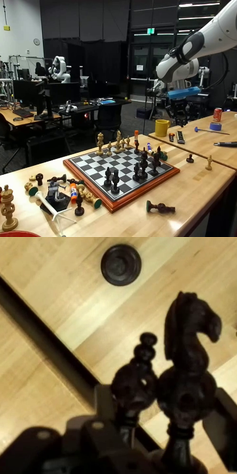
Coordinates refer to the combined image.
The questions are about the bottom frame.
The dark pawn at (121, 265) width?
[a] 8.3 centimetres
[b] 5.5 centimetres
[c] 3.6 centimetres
[c]
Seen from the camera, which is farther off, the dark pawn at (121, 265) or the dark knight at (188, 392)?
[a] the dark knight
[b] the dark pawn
[b]
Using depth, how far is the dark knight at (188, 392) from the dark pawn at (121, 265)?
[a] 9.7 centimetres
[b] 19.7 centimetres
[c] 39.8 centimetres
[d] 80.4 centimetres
[b]
